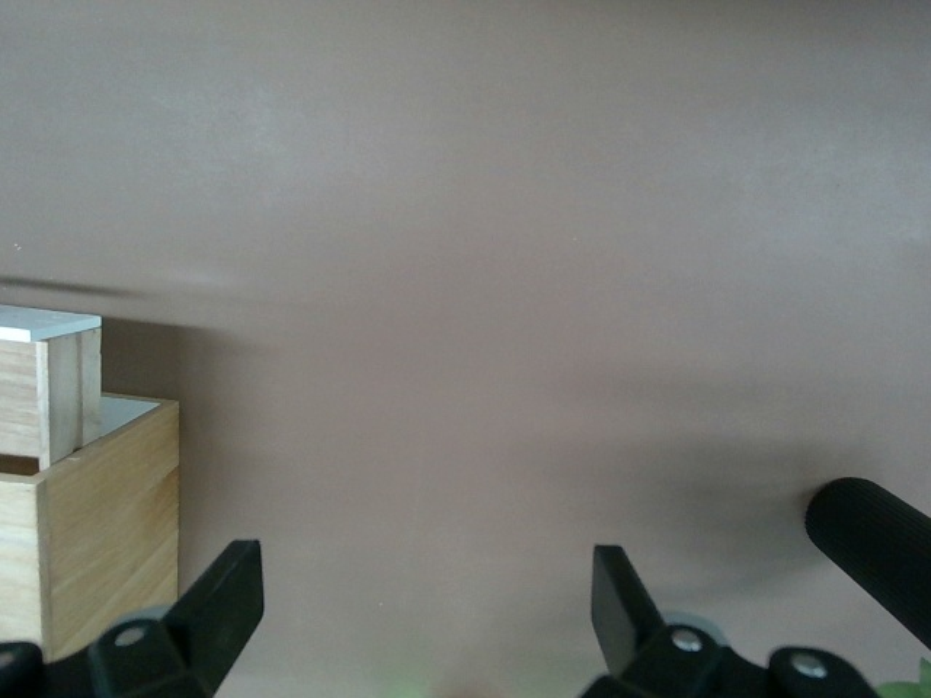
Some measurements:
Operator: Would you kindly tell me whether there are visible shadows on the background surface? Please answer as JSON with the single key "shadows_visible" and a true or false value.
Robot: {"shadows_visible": true}
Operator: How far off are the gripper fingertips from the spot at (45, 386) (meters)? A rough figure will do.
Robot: 0.39
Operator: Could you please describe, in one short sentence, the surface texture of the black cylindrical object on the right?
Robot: It has fine ridges running along its length.
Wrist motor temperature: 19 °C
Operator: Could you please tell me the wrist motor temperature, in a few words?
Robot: It is 19 °C.
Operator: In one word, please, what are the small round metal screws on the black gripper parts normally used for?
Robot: Fastening
